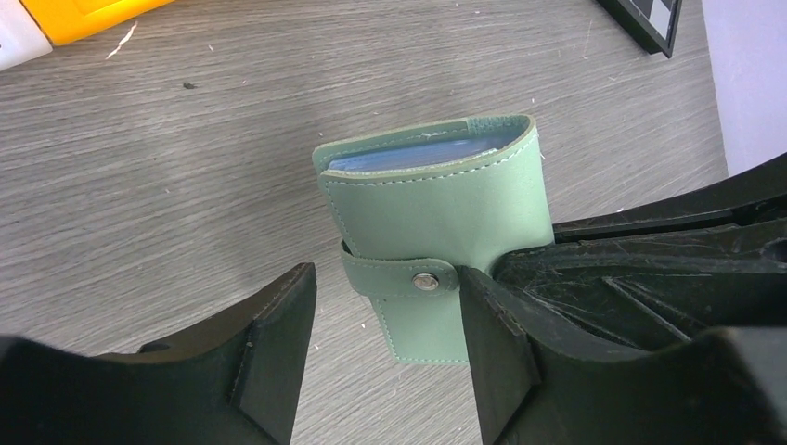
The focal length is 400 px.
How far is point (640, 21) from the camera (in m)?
0.42
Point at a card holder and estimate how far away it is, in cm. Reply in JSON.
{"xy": [436, 213], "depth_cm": 12.7}
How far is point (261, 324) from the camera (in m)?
0.09
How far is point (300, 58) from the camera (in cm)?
25.3
